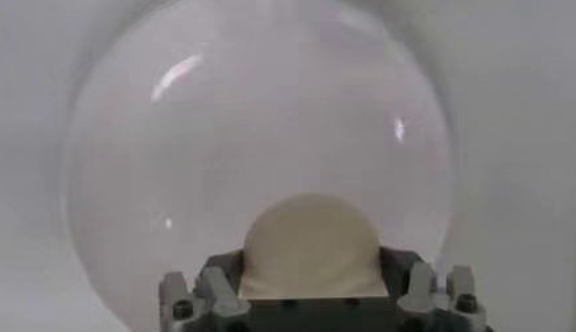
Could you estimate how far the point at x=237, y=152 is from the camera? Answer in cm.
roughly 36.9 centimetres

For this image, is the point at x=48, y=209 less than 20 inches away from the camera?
yes

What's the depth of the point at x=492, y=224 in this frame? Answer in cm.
roughly 40.6 centimetres

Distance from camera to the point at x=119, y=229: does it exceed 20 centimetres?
yes

